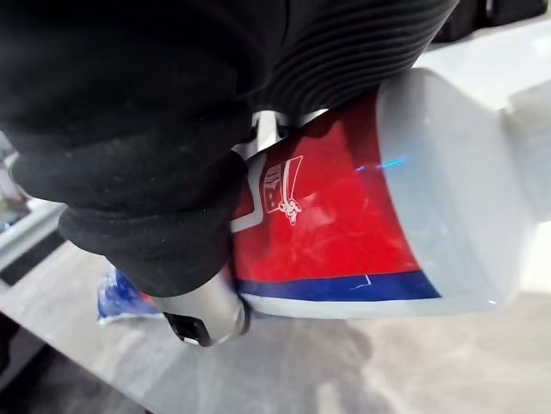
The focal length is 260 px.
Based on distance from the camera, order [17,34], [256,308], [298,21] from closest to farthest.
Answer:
[17,34] → [298,21] → [256,308]

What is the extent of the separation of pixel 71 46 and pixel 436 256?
0.303 feet

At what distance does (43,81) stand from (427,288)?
0.101 metres

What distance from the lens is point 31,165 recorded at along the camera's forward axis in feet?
0.216

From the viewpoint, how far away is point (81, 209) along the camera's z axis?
0.242 ft

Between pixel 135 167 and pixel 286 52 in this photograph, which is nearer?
pixel 135 167

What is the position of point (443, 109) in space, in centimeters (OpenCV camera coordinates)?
(4.5, -2.7, 6.6)

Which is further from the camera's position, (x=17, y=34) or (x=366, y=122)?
(x=366, y=122)

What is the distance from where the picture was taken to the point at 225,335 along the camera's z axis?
10.0cm

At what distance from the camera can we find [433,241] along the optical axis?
0.231 feet

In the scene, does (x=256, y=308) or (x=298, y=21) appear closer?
(x=298, y=21)

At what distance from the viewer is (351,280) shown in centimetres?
7.9

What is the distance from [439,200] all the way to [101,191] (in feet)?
0.271

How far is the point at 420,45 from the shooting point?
0.254 feet

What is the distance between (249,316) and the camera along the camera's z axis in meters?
0.120

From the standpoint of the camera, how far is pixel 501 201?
7.0 centimetres

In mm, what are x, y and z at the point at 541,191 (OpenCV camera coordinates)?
(74, -7, 68)

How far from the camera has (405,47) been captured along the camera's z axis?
7.4cm

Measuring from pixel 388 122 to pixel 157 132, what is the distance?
0.176 ft

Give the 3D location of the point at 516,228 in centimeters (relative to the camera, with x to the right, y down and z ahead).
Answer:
(7.0, 0.3, 7.2)

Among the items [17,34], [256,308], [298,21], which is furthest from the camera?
[256,308]

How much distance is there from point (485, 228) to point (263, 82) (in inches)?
2.73

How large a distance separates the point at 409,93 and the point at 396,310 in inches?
2.36
